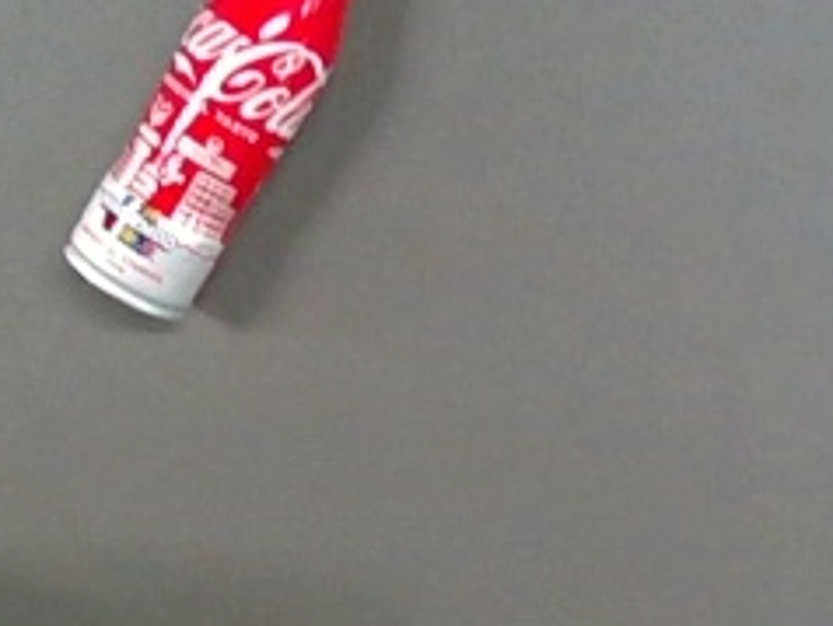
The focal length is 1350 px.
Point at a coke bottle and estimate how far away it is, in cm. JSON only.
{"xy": [257, 54], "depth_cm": 48.2}
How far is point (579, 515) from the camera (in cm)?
56.4
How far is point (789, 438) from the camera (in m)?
0.551
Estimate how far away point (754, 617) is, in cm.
56.9
